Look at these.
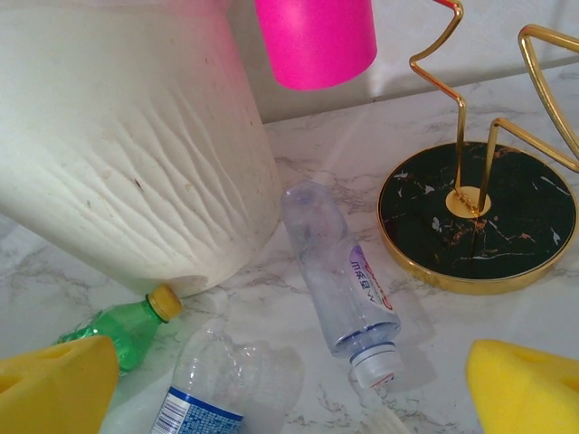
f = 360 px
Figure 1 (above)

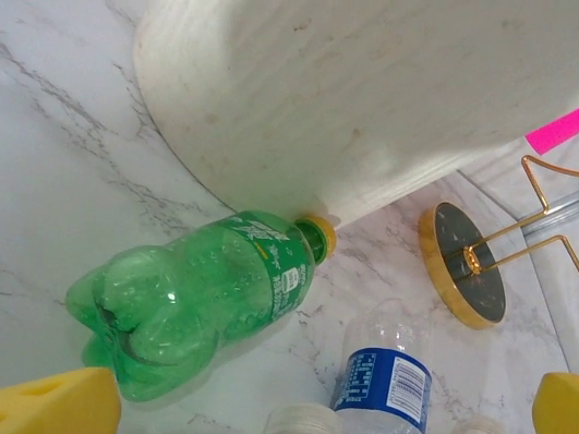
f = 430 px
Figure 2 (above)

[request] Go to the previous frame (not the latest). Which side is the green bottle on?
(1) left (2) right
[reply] 1
